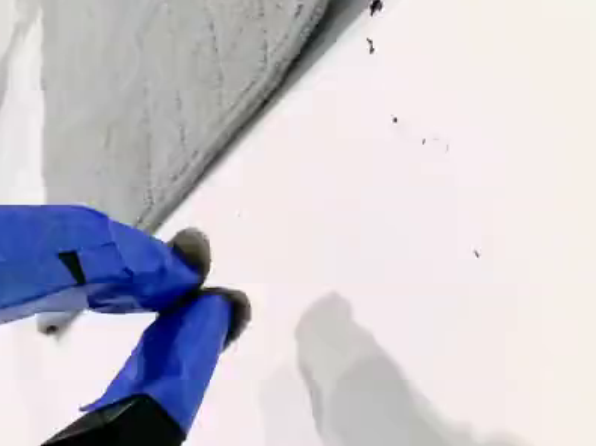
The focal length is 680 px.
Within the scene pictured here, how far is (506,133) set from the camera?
0.390 ft

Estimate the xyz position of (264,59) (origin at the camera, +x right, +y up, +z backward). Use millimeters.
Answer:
(-8, 42, -174)

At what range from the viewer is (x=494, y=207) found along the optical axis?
0.12m

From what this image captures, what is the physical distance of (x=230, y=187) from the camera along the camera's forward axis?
187 millimetres

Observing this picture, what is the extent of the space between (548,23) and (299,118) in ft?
0.21

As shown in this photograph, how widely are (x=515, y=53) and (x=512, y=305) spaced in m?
0.04

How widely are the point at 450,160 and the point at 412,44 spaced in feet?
0.09

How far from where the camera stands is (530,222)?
0.373 ft

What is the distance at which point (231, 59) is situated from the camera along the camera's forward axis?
0.19 metres

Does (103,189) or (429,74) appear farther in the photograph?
(103,189)

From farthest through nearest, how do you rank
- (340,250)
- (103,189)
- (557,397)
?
(103,189), (340,250), (557,397)

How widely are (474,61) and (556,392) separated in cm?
5.9

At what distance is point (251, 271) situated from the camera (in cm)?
17.3

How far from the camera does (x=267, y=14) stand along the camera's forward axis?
0.18 metres

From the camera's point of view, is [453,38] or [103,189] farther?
[103,189]

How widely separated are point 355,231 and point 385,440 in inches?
1.68

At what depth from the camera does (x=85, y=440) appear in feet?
0.30

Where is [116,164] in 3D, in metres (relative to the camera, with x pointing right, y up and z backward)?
(-0.069, 0.022, -0.258)

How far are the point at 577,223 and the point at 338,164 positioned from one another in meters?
0.06

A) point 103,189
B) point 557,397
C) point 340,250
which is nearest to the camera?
point 557,397

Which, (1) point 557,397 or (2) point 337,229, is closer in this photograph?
(1) point 557,397

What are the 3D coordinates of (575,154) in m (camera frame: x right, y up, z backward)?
(0.043, 0.011, -0.109)

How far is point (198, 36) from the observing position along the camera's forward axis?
0.689 ft
